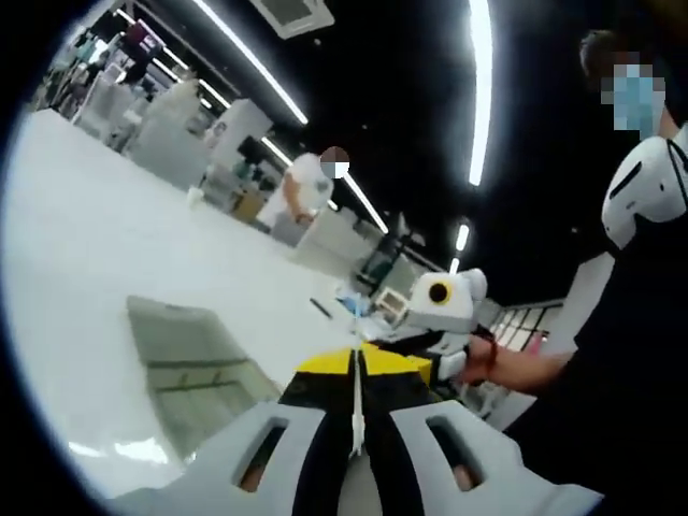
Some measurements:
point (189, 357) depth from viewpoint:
0.203 m.
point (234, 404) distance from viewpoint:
0.214 m.
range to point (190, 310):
0.281 m.
